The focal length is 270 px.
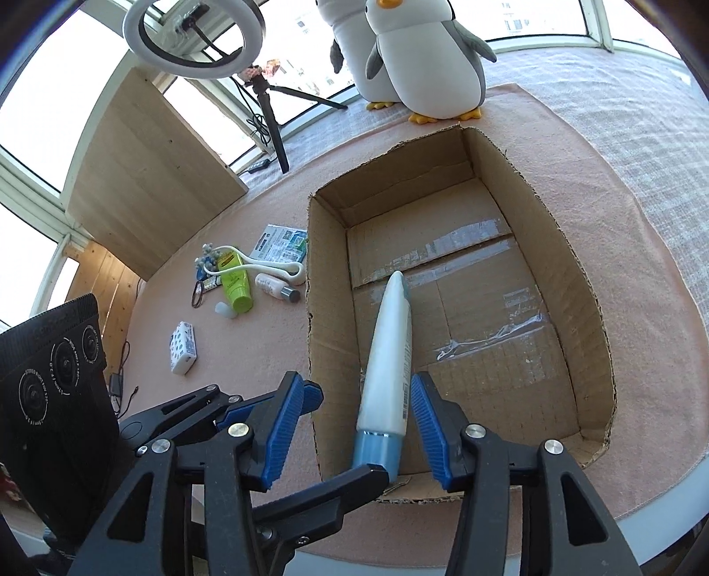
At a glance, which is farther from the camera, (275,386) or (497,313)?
(275,386)

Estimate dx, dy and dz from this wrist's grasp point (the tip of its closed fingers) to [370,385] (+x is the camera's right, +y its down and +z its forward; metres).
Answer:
(0.007, 0.008, 0.024)

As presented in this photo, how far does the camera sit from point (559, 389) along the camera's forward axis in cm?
13.7

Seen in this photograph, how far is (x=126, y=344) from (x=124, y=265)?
0.990 ft

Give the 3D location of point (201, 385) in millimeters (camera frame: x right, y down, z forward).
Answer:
(-221, 112, 337)

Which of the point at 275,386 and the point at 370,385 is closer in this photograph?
the point at 370,385

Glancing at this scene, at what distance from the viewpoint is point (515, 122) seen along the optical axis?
237mm

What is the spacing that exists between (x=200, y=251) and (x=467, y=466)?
60.6cm

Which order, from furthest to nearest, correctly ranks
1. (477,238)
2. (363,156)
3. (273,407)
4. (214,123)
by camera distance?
(214,123) > (363,156) > (477,238) > (273,407)

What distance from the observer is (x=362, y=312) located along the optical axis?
0.797ft

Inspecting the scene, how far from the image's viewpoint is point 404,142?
0.682ft

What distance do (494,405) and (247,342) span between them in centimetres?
27.4

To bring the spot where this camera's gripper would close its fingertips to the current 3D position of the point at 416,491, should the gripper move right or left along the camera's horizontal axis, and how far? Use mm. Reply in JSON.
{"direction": "right", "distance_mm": 33}

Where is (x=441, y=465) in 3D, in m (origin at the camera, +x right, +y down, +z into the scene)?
(0.024, 0.045, 0.066)

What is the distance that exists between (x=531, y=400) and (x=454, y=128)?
0.732ft

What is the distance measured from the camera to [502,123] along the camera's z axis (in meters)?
0.246

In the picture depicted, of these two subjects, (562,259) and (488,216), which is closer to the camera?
(562,259)

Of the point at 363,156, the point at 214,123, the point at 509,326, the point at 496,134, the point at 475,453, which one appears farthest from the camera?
the point at 214,123

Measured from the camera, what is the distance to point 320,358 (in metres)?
0.183

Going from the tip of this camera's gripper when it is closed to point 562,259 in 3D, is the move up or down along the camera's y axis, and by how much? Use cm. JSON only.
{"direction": "up", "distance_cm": 6.4}

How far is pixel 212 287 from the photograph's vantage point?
405 mm

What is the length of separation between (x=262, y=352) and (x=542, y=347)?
0.273 metres

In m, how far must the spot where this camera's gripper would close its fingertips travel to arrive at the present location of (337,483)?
0.057

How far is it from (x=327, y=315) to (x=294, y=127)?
0.517m

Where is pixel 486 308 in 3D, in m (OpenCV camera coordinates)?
(0.097, 0.001, 0.188)

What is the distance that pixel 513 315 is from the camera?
0.575 feet

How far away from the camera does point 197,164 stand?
43.4cm
